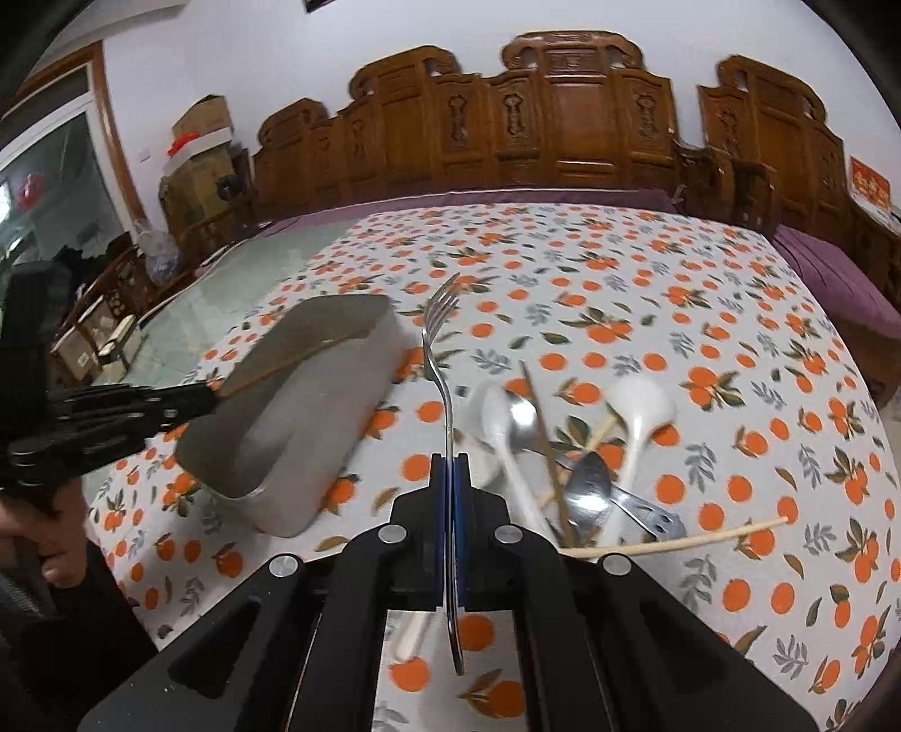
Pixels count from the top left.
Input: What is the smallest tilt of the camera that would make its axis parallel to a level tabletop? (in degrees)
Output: approx. 40°
